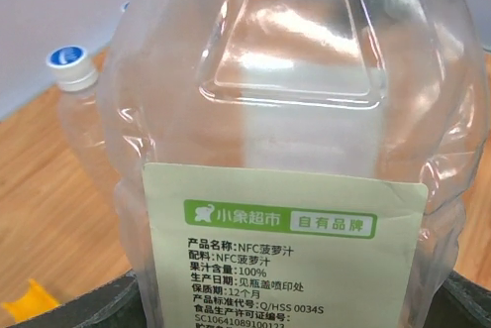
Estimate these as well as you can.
[request] narrower than 1 cm, the blue-and-white cap located at 71,65? Answer yes or no.
[reply] No.
